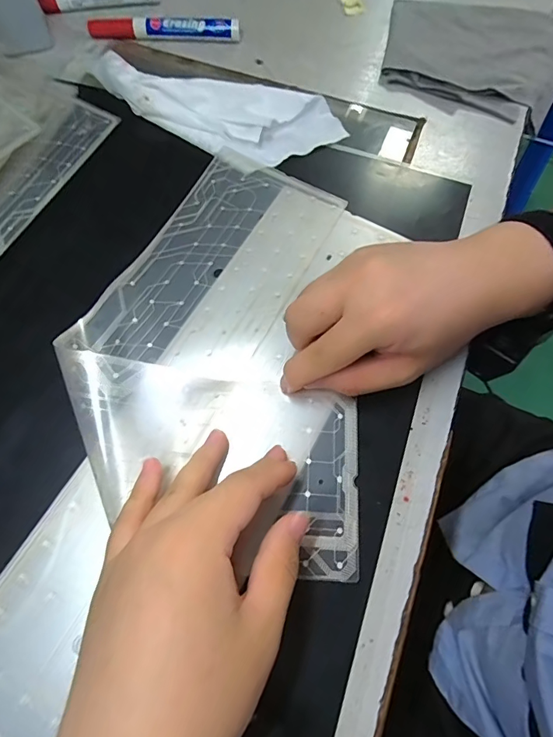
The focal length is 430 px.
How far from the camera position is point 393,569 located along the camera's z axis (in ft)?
0.775

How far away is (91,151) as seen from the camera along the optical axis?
1.093 feet

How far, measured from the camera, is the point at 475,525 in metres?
0.419

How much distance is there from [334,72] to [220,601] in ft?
1.447

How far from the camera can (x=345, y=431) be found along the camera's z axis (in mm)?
261

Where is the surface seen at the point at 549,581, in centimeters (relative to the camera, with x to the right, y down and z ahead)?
(18.8, 14.6, 29.3)

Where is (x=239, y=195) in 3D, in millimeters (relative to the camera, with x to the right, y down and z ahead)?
(-29, -134, 331)

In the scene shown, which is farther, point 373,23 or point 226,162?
point 373,23

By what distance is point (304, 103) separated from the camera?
0.357 meters

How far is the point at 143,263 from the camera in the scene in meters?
0.307

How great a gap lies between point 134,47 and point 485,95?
0.328 metres

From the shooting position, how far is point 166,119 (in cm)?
35.2

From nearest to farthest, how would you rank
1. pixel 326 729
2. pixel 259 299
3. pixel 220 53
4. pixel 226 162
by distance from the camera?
1. pixel 326 729
2. pixel 259 299
3. pixel 226 162
4. pixel 220 53

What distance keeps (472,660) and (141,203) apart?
0.470 m

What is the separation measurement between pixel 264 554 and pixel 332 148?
1.034 feet

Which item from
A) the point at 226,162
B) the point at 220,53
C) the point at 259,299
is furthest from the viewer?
the point at 220,53

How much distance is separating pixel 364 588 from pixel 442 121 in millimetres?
376

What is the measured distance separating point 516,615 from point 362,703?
0.648 feet

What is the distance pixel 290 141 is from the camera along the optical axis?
35.6 centimetres

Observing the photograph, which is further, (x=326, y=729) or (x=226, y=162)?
(x=226, y=162)

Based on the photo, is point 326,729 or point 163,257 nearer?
point 326,729

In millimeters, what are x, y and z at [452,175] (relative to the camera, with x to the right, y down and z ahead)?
(143, -157, 347)

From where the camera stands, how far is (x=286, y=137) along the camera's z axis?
14.10 inches
